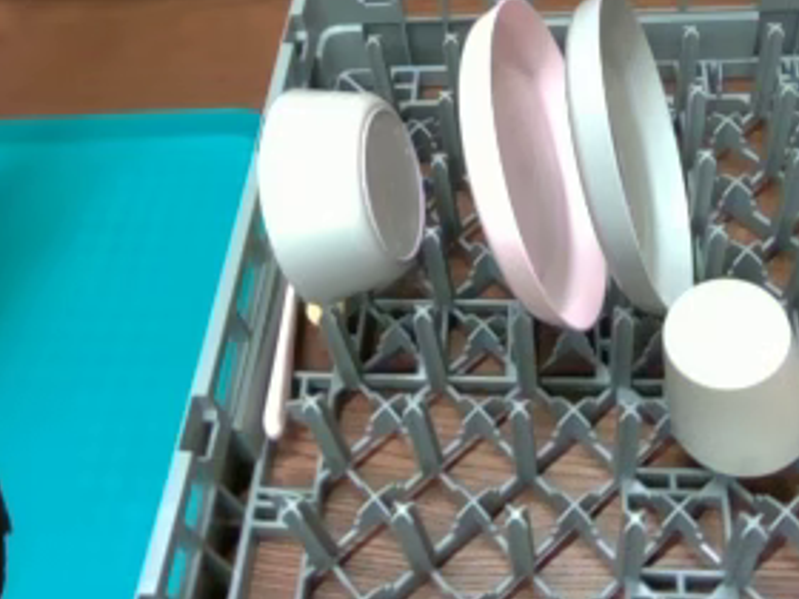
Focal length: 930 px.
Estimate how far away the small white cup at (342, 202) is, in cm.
47.0
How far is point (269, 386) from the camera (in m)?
0.52
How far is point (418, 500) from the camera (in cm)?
50.2
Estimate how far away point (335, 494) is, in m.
0.51
